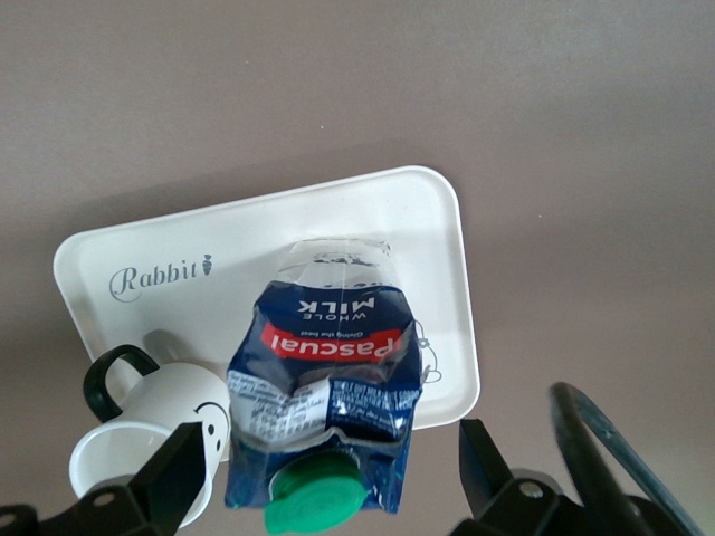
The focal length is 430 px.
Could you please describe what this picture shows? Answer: A blue milk container with a green cap and a white mug with a black handle are seen with a white tray on a plain greyish-brown surface, with dark gripper parts visible along the lower edge.
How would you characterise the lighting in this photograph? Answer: Soft and somewhat dim
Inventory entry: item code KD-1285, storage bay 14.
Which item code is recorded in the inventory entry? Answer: The recorded item code is KD-1285.
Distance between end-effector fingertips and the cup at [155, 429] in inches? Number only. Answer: 7
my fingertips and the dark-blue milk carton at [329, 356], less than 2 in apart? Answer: Yep.
